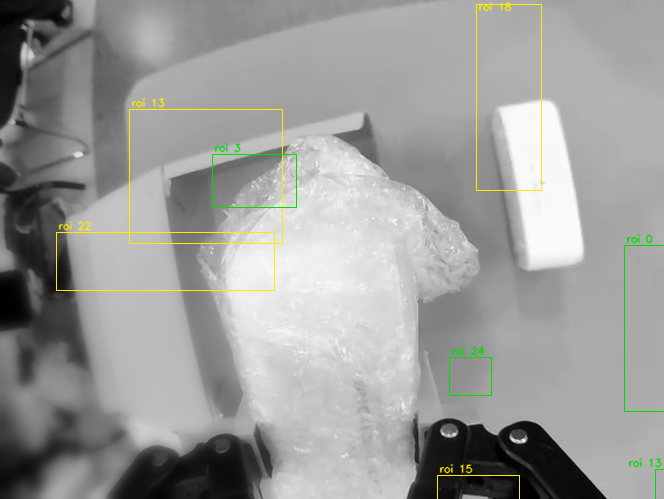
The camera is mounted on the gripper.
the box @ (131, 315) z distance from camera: 1.3 feet.
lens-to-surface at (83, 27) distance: 5.0 feet.
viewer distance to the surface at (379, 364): 0.4 feet.
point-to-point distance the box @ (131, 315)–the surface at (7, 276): 4.0 feet.
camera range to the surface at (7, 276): 3.9 feet.
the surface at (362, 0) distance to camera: 4.2 feet.
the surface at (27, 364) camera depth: 4.3 feet.
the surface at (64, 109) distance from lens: 5.0 feet.
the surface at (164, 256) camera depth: 1.2 feet.
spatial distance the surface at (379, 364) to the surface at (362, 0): 4.8 feet.
